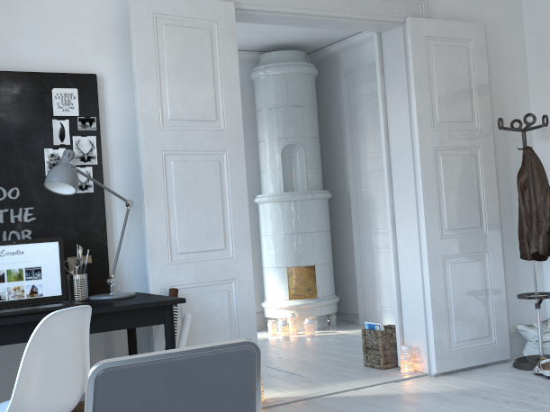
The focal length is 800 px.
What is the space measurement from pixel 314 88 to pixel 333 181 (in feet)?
3.30

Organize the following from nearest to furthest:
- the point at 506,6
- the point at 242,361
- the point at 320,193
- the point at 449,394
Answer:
the point at 242,361, the point at 449,394, the point at 506,6, the point at 320,193

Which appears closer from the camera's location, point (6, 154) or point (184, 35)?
point (6, 154)

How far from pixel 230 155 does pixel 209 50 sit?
0.59 metres

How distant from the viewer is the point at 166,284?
4.19 metres

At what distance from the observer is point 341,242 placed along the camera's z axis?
8.21 meters

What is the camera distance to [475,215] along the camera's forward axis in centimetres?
538

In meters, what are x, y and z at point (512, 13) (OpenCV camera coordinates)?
(1.73, -1.41, 5.78)

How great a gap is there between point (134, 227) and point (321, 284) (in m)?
3.66

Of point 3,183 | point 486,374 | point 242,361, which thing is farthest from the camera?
point 486,374

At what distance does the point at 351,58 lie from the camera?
7.89m

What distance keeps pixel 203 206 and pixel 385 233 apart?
3.43 metres

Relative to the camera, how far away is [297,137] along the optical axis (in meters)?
7.71

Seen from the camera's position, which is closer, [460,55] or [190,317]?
[190,317]

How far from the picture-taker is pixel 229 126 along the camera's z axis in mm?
4505

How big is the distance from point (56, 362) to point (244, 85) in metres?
5.62

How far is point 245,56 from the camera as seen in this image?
803 cm

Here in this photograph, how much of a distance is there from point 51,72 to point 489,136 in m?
2.97

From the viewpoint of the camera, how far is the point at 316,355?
6.28m

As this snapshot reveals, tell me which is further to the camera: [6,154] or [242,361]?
[6,154]

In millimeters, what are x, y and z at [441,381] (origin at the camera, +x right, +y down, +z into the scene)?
(1042, 1100, 4998)

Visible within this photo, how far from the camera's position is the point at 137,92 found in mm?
4155

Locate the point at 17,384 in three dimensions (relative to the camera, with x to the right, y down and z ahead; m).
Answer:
(-0.86, 0.59, 2.67)
